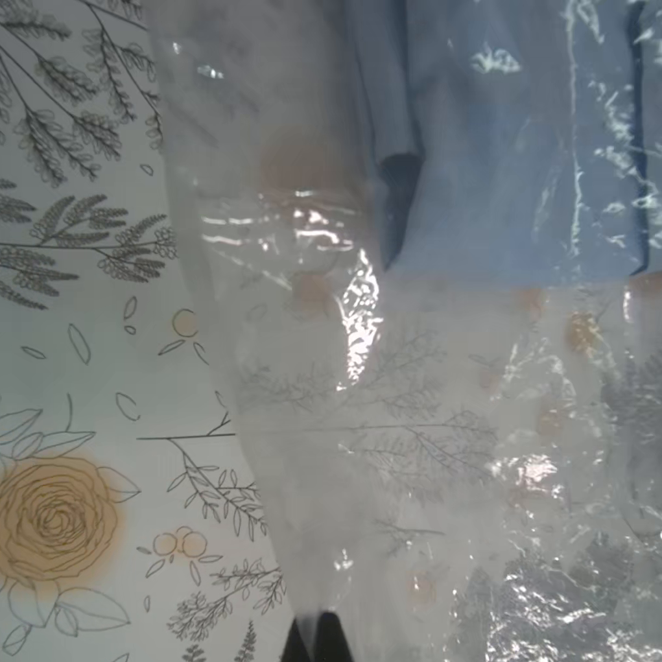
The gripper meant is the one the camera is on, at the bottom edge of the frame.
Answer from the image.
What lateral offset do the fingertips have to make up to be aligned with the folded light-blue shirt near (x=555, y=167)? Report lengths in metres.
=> right by 0.086 metres
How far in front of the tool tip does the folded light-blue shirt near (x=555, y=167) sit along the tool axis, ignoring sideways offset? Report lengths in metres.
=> 0.105 metres
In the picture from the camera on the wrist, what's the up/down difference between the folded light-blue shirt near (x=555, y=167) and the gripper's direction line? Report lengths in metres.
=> up by 0.083 metres
